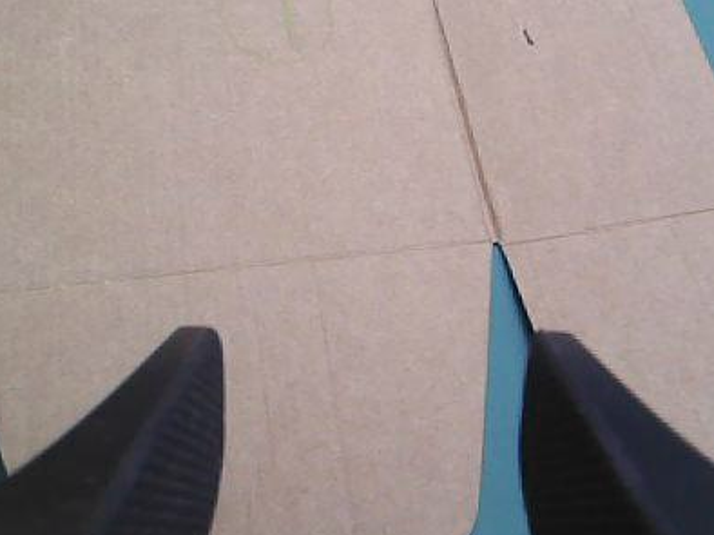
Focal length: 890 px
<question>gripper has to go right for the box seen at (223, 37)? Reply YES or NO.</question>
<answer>NO.</answer>
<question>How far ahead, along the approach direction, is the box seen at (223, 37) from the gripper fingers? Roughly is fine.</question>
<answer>I'd say 10 in.</answer>
